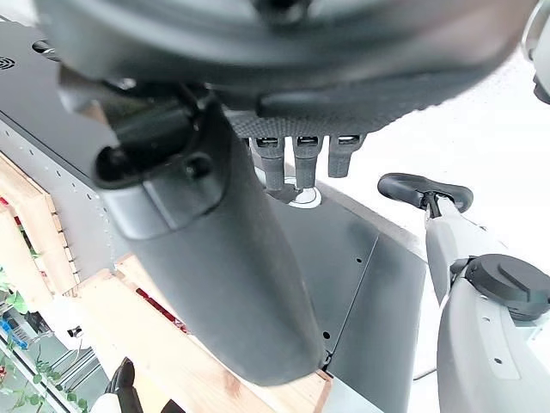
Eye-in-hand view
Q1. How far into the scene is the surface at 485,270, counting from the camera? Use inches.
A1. 11.8 inches.

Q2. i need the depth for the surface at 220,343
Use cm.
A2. 7.8 centimeters.

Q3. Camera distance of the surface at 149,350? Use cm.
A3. 35.2 centimeters.

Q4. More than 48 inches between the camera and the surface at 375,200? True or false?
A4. False.

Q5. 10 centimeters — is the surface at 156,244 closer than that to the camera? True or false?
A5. True.

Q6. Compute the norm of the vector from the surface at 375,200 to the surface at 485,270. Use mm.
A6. 351 millimeters.

